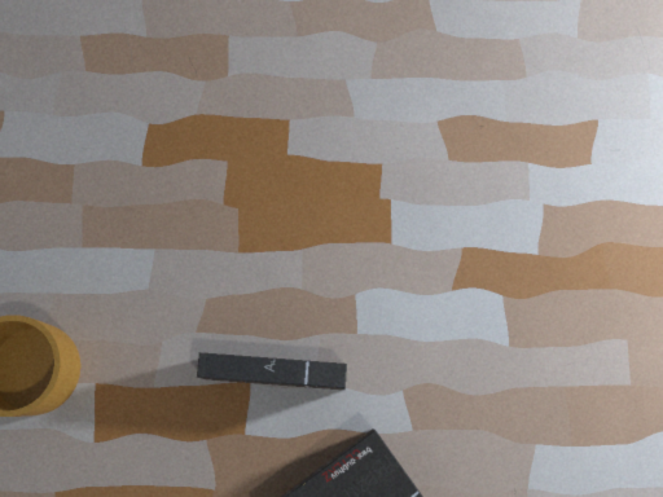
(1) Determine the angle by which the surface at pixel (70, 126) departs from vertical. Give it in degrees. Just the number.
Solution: 90
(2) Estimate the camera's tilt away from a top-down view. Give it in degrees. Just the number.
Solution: 11
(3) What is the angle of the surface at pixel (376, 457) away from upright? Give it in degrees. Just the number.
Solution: 90
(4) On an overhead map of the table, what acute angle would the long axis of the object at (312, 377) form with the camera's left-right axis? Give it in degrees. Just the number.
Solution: 4
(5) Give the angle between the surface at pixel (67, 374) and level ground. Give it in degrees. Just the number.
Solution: 89
